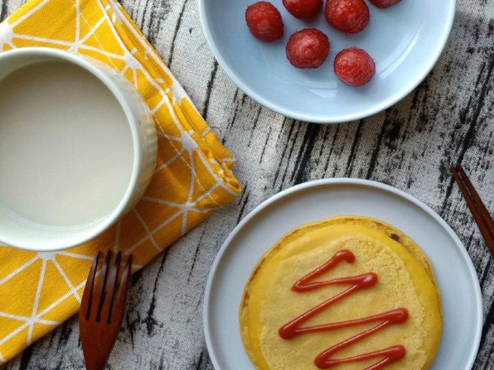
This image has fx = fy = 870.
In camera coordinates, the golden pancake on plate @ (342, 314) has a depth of 51.7 centimetres.
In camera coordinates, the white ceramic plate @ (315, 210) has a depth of 52.6 centimetres.
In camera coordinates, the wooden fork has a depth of 51.7 centimetres.
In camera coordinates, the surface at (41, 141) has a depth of 46.6 centimetres.
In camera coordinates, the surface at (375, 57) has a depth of 51.6 centimetres.
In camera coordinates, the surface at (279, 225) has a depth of 52.5 centimetres.
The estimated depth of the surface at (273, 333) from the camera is 51.7 centimetres.
